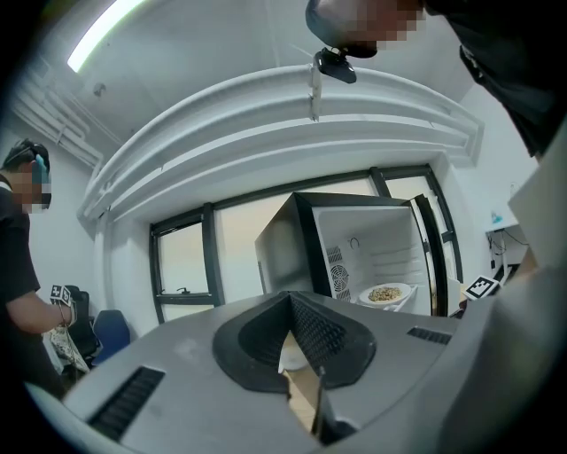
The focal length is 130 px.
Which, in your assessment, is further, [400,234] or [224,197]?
[224,197]

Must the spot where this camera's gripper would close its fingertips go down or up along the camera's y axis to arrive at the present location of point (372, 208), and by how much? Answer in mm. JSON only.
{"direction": "up", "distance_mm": 87}

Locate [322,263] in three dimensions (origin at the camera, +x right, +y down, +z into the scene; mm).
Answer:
(44, 42, 148)

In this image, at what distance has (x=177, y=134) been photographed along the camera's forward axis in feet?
2.119

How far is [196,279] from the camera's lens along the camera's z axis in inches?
43.21

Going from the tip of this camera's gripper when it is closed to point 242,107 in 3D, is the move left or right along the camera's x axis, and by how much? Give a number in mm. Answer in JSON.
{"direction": "left", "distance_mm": 267}

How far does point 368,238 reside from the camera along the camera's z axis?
0.451 metres

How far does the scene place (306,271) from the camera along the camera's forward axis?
0.488 feet

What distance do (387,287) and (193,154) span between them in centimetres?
138.7

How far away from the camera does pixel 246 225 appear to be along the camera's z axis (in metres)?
1.175

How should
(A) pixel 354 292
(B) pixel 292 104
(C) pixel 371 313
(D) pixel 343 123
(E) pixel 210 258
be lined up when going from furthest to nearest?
(E) pixel 210 258 > (D) pixel 343 123 > (B) pixel 292 104 > (A) pixel 354 292 > (C) pixel 371 313

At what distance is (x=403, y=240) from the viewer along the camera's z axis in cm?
33.4

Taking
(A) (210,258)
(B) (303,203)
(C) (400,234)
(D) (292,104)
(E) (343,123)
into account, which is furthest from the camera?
(A) (210,258)

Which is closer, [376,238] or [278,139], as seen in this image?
[376,238]

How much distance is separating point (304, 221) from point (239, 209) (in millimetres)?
1159

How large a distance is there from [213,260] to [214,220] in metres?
0.386

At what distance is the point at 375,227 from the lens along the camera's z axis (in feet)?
1.373

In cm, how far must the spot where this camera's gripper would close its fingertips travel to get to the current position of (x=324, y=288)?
5.0

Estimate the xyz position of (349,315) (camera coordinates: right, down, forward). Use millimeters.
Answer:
(37, 51, 65)

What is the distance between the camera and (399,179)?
1.104m

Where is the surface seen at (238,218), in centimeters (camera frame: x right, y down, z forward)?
(-42.8, -8.1, 119.6)

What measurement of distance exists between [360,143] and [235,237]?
1342mm

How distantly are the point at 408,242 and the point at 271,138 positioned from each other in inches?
41.21

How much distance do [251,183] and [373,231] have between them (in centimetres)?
95.0

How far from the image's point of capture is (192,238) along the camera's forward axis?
1.173 m

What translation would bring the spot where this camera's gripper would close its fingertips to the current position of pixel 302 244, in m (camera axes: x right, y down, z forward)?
(0.012, -0.034, 0.043)

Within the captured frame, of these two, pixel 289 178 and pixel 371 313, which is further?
pixel 289 178
